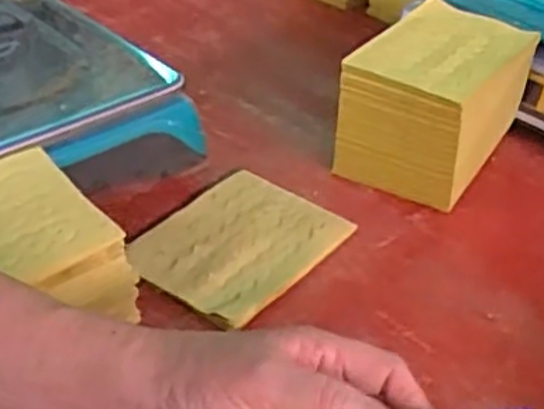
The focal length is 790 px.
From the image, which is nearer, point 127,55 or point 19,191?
point 19,191

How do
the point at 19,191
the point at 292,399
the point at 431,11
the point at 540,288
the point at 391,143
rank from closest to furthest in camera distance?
the point at 292,399 → the point at 19,191 → the point at 540,288 → the point at 391,143 → the point at 431,11

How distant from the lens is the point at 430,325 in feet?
1.877

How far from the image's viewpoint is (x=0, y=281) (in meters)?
0.399

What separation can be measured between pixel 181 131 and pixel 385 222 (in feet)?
0.609

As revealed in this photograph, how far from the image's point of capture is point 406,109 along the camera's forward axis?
64.2cm

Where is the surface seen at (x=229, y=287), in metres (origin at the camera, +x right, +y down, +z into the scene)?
(-0.031, 0.060, 0.598)

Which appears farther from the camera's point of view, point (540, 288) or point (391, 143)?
point (391, 143)

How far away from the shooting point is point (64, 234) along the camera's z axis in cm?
50.3

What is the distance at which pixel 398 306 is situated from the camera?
1.925 ft

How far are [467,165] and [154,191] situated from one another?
0.264 m

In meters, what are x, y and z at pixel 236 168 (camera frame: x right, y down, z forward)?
(-0.032, -0.033, 0.728)

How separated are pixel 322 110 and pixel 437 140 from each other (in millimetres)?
193

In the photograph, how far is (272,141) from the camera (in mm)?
763

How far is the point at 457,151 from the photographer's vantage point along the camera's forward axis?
637mm

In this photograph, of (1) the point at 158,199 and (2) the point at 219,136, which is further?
(2) the point at 219,136

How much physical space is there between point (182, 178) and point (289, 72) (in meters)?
0.233

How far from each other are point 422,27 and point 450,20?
0.122 feet

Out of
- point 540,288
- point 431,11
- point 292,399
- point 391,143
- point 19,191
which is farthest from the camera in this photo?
point 431,11

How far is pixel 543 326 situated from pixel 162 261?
0.292 m

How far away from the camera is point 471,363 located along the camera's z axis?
552 mm

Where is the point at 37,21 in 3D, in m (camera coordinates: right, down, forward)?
(-0.205, -0.161, 0.713)

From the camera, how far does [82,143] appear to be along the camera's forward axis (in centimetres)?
61.3
